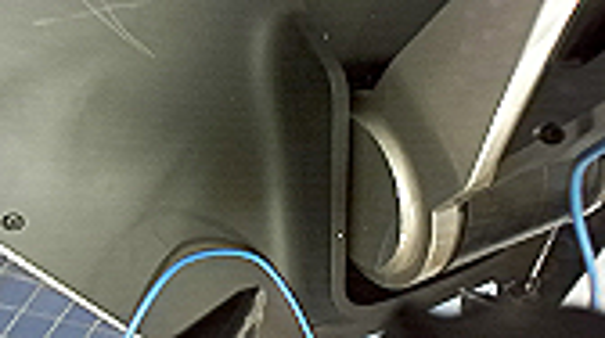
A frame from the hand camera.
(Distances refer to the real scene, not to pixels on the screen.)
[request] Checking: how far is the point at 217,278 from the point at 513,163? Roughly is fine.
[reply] 7 in
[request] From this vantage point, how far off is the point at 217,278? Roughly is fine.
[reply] 9 in
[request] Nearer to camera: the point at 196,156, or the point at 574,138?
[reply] the point at 574,138
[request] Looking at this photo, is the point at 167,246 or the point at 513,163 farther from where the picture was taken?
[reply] the point at 167,246
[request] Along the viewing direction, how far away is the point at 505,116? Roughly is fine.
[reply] 5 in
